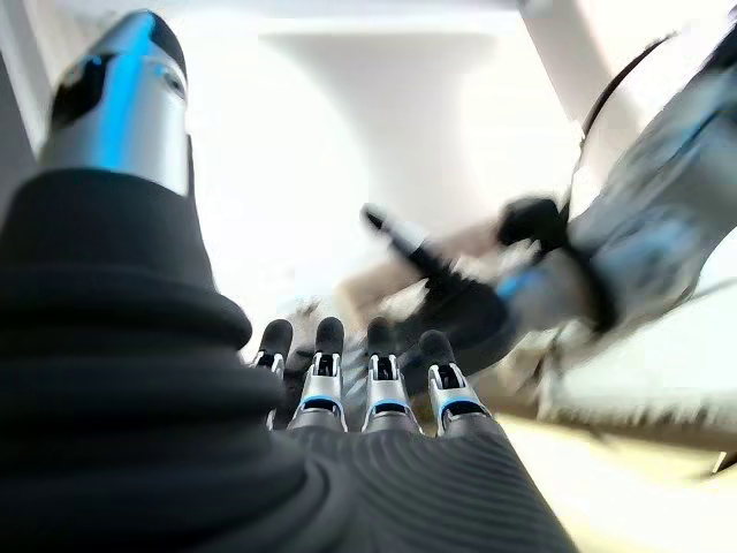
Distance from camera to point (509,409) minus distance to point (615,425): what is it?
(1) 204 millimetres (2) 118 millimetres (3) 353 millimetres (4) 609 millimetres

(1)

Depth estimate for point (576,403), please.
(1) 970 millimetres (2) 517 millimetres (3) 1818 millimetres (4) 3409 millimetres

(1)

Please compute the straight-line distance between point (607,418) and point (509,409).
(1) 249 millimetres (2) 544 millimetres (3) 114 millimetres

(1)

